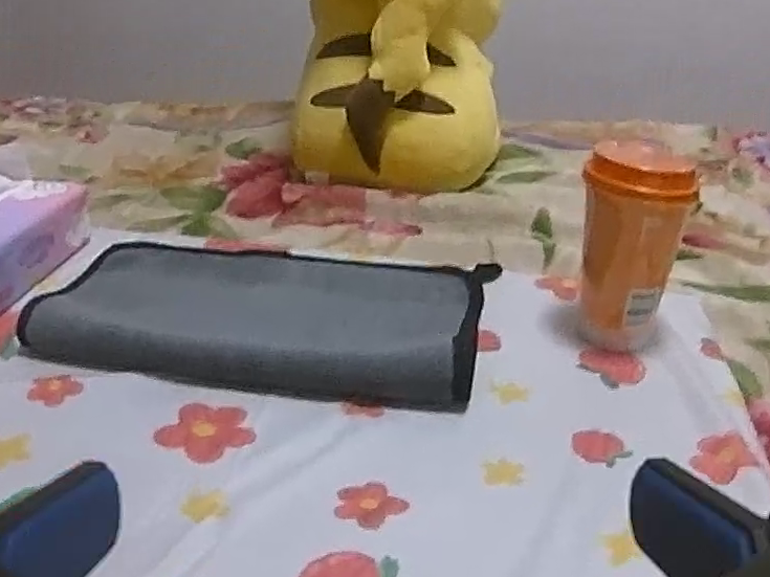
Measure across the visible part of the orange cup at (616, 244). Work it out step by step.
Real size ≈ 6.7 cm
Opposite edges: (582, 243), (679, 246)
Apparent size = √((679 - 582)² + (246 - 243)²) = 97 px
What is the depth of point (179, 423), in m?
0.43
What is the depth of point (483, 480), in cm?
40.1
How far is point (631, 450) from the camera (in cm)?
42.7
